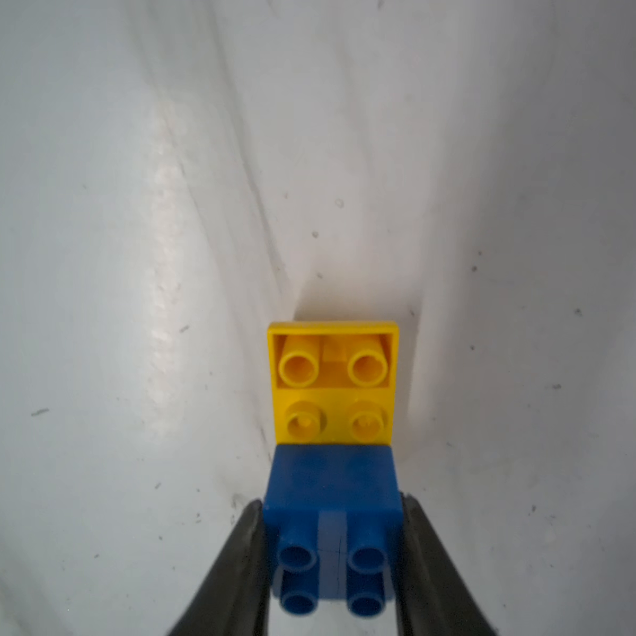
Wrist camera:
The small blue square plastic brick measures 2.9 cm across.
